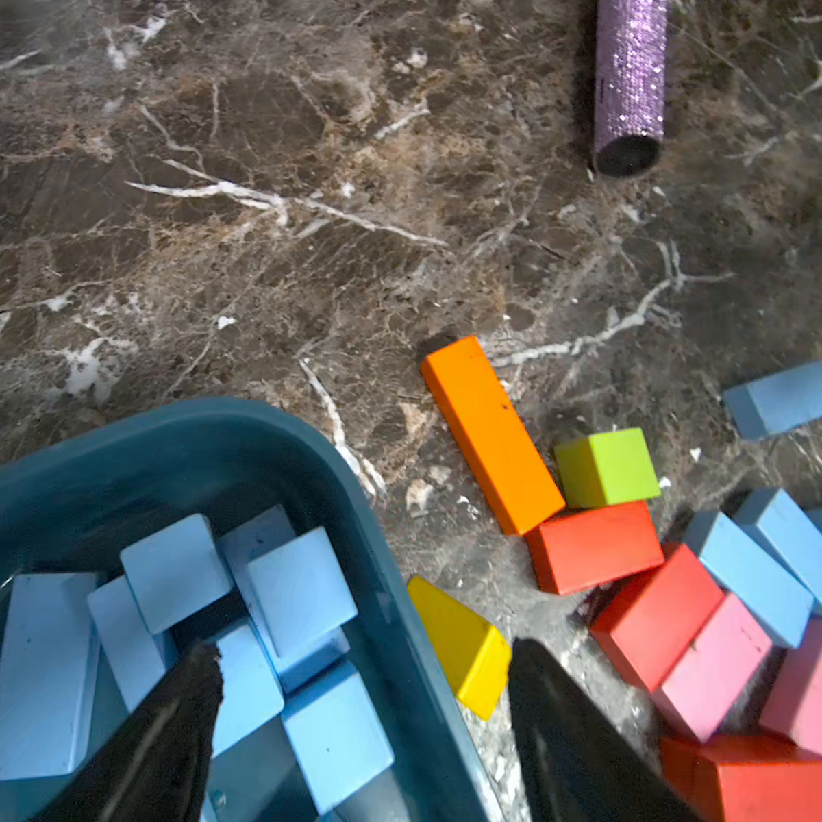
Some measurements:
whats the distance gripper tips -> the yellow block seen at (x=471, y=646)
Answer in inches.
Approx. 4 in
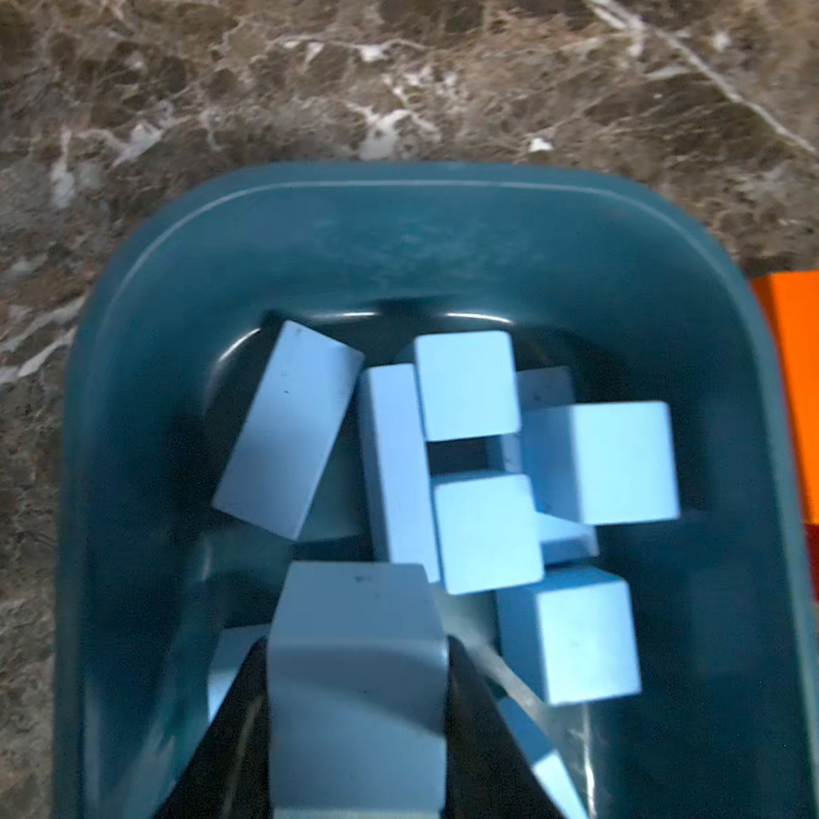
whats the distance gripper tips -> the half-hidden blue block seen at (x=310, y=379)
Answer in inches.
Approx. 3 in
